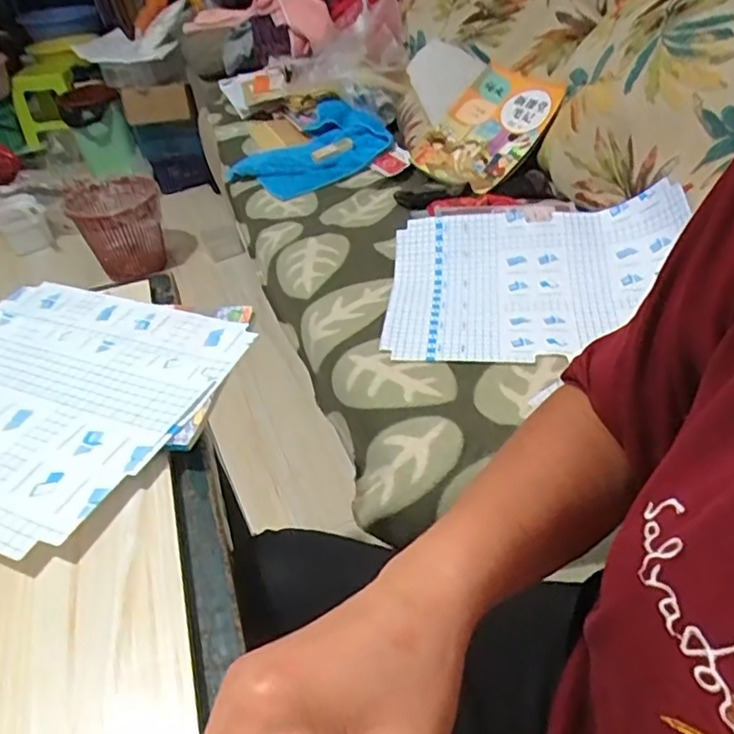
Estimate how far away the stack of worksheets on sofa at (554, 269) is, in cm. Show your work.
Opposite edges: (388, 300), (668, 255)
Physical size ≈ 38.5 cm
Size in pixels = √((668 - 388)² + (300 - 255)²) = 284 px
Focal length ≈ 600 px
Distance from the camera = focal length × physical size / size in pixels = 600 × 38.5 / 284 = 81.3 cm
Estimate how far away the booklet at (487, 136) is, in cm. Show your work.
Opposite edges: (536, 78), (442, 182)
Physical size ≈ 26.3 cm
Size in pixels = √((536 - 442)² + (182 - 78)²) = 140 px
Distance from the camera = focal length × physical size / size in pixels = 600 × 26.3 / 140 = 112.7 cm
